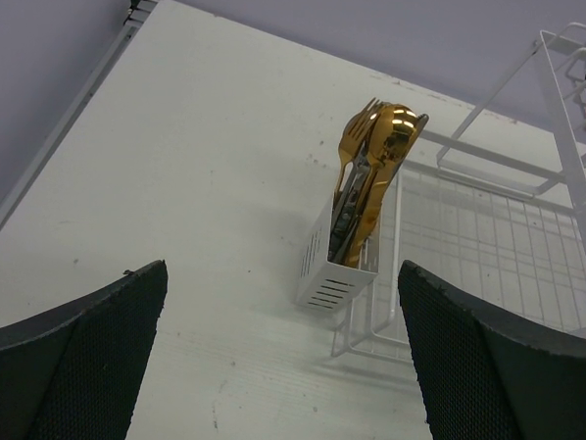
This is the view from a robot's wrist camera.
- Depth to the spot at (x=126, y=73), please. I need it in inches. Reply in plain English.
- The camera is separated from the spot at (x=126, y=73) by 21.1 inches.
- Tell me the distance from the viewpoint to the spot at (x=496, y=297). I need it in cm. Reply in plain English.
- Along the camera's viewing axis, the spot at (x=496, y=297) is 49.0 centimetres out.
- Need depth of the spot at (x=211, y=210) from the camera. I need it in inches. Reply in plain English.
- The distance between the lens and the spot at (x=211, y=210) is 18.1 inches.
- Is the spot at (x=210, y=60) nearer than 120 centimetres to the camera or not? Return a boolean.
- true
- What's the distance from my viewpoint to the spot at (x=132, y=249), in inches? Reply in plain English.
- The spot at (x=132, y=249) is at a depth of 16.3 inches.
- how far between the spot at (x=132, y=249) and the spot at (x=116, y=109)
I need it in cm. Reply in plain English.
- The spot at (x=132, y=249) and the spot at (x=116, y=109) are 20.5 centimetres apart.
